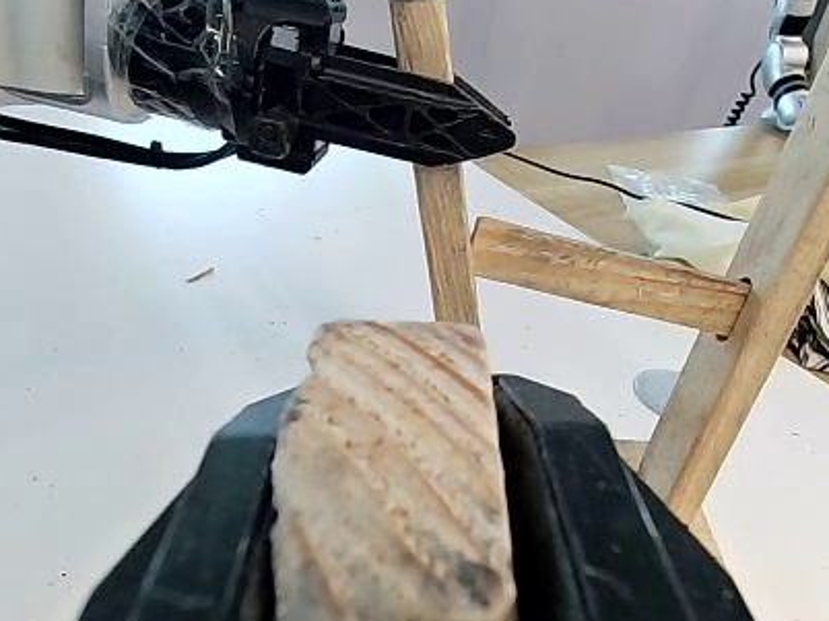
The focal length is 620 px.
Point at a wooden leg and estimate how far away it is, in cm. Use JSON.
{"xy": [394, 582], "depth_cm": 6.0}
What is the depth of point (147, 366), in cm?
40.6
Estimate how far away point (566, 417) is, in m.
0.07
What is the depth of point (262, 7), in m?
0.21
